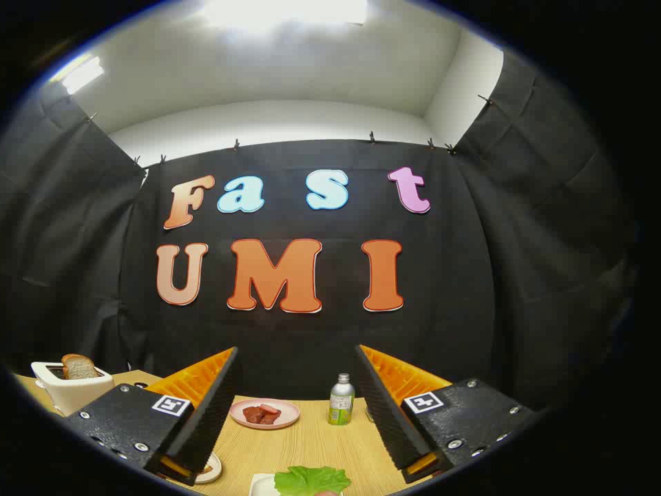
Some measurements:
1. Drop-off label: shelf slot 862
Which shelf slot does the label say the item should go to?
The label says it should go to shelf slot 862.
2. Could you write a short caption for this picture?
A two-fingered gripper reaches toward a table of food in front of a black curtain decorated with colorful letters.
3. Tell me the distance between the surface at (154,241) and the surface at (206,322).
0.602 meters
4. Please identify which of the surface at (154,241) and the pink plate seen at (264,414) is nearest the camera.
the pink plate seen at (264,414)
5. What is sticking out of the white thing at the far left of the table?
It's a slice of bread.
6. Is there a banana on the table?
No, I don't see a banana on the table.
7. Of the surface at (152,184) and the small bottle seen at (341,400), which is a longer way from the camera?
the surface at (152,184)
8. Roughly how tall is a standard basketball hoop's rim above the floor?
A standard basketball rim is about 3.05 meters, or 10 feet, above the floor.
